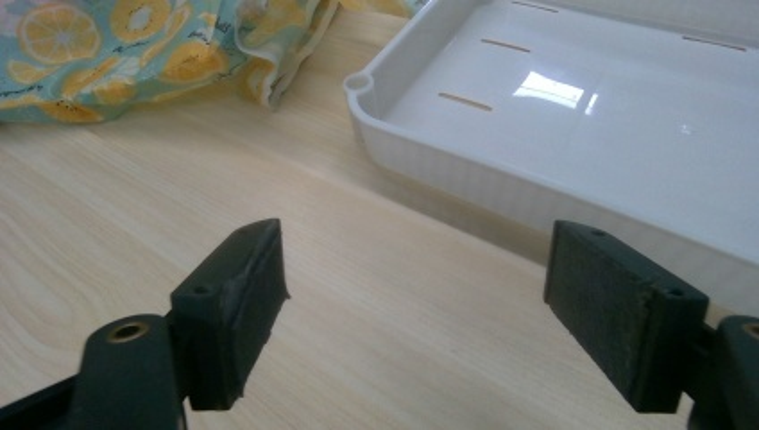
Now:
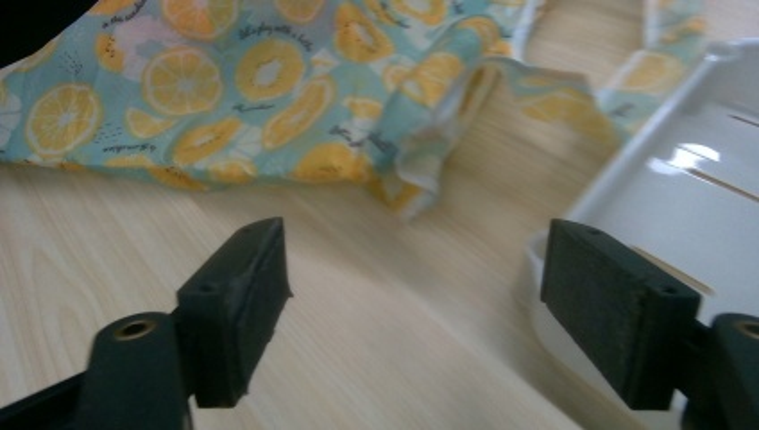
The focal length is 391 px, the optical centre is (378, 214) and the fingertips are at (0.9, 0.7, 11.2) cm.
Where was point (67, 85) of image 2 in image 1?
out of view
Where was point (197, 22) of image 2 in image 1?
out of view
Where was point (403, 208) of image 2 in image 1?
[263, 92]
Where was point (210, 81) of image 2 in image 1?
[87, 32]
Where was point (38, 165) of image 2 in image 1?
out of view
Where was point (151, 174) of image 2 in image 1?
[42, 111]
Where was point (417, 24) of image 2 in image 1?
out of view
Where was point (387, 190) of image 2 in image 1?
[251, 85]
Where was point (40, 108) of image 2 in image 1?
out of view
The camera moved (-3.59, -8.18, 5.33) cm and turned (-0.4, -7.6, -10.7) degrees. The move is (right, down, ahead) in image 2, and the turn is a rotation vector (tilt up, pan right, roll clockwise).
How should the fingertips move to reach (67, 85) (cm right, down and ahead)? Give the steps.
In image 1: out of view, so can't triangulate
Depth by eye ≈ 24.7 cm
Right of the camera ≈ -19.9 cm
Down from the camera ≈ -8.3 cm
Offset = (right, down, depth) − fingertips = (-19.9, -8.3, 24.7) − (0.9, 0.7, 11.2) = (-20.8, -9.0, 13.5) cm
If I closed now, would that point be between the fingertips? no
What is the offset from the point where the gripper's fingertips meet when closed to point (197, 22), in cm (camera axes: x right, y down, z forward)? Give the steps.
In image 1: out of view, so can't triangulate
Depth by eye ≈ 24.5 cm
Right of the camera ≈ -11.5 cm
Down from the camera ≈ -12.2 cm
Offset = (right, down, depth) − fingertips = (-11.5, -12.2, 24.5) − (0.9, 0.7, 11.2) = (-12.4, -12.9, 13.3) cm
If I closed now, would that point be between the fingertips? no
